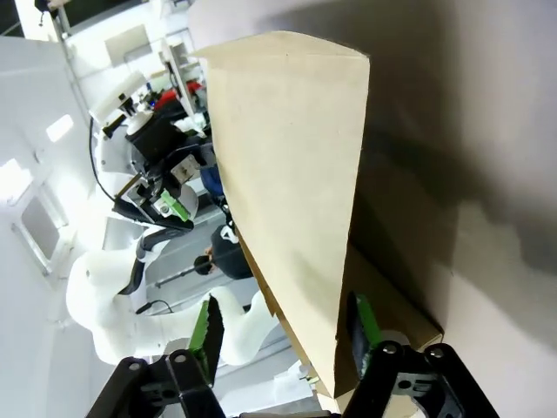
Question: Say which is nearer to the lens: point x=80, y=374 or point x=172, y=400.
Answer: point x=172, y=400

Question: Based on this photo, what's the distance between point x=425, y=309 and point x=63, y=239 in m?
Answer: 3.44

Question: How far is point x=23, y=359 from me, looking through this camera in m?
Answer: 1.47

Question: Depth to point x=425, y=309, please. (in m)
Answer: 0.20

